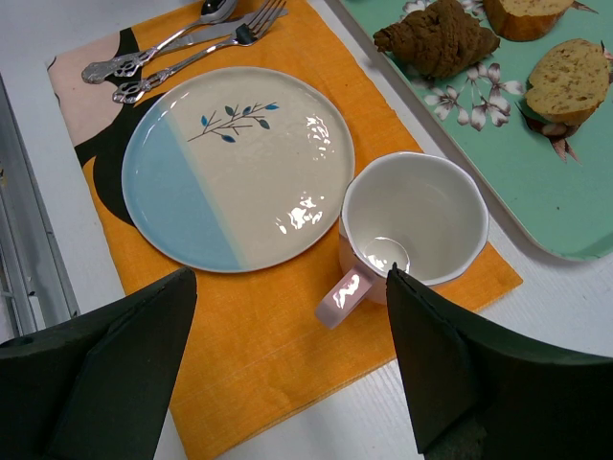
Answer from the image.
### Advance the TCP 100 millimeters along its approach direction: would it remain short of the plate at pixel (237,172)?
Yep

### Test item: indicate whether the cup at pixel (414,211) is located left or right of the gripper.
Right

### What's the remaining forward stroke to the cup at pixel (414,211)?
100 millimeters

### What's the distance between the gripper's fingertips and the bread at pixel (569,80)?
350 millimeters

### how far sideways is the plate at pixel (237,172) from the tool tip
Left: 58 millimeters

